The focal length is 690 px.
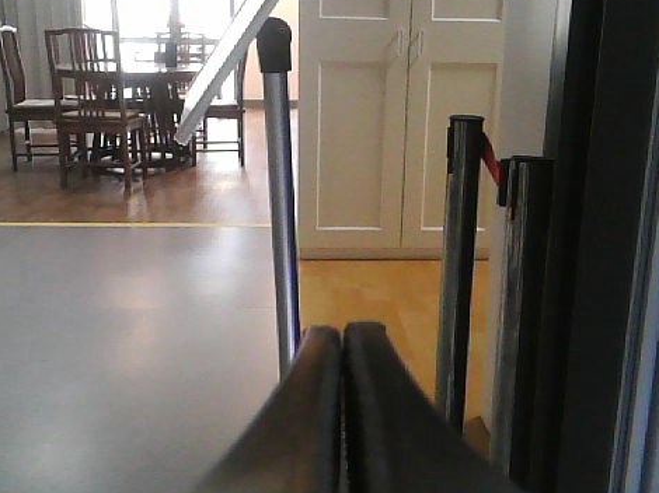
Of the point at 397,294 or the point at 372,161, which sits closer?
the point at 397,294

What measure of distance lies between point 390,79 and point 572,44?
280.6cm

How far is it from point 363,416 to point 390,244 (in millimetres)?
3345

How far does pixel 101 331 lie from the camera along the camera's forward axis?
2.605 m

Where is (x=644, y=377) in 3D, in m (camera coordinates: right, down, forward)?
(0.197, 0.082, 0.443)

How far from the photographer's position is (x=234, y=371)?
2.306 metres

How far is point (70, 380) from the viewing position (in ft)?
7.372

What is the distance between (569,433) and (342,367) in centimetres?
42.6

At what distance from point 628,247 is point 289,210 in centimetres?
36.3

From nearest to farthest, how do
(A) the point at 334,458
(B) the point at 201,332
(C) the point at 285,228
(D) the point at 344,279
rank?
(A) the point at 334,458 → (C) the point at 285,228 → (B) the point at 201,332 → (D) the point at 344,279

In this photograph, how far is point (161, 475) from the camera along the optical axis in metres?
1.785

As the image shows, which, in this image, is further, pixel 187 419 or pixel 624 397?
pixel 187 419

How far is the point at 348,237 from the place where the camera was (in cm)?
340.9

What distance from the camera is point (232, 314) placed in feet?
8.985

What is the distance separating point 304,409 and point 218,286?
297.8 centimetres

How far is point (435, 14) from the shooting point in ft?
10.107

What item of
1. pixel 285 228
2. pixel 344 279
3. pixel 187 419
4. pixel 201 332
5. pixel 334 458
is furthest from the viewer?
pixel 344 279

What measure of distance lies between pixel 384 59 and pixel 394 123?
0.304m

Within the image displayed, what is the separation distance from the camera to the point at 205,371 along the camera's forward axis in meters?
2.303

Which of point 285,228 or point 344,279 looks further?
point 344,279

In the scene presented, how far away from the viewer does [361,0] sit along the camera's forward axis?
10.035 feet

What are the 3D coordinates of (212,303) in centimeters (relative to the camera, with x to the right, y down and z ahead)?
(-47.5, 22.9, 285.0)

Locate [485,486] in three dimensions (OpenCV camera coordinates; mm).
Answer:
(16, 24, 72)
